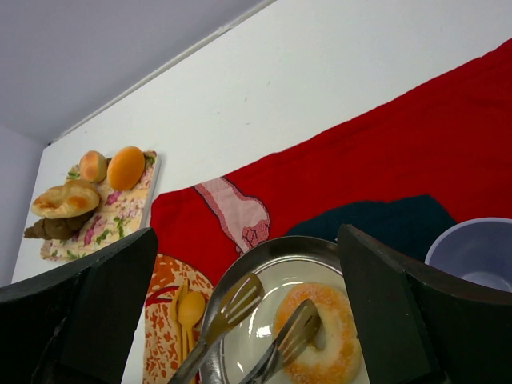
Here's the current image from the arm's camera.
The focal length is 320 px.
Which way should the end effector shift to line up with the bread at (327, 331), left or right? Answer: Right.
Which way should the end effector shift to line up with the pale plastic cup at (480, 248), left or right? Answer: Right.
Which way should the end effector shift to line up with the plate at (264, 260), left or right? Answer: Right.
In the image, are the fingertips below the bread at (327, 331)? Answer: No.
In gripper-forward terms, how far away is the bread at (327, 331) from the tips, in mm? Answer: 7 millimeters.
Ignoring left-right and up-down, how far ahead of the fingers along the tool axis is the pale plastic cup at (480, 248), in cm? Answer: 3.6 centimeters.
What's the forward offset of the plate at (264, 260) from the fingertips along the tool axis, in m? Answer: 0.092 meters.
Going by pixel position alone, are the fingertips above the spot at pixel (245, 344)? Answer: Yes.
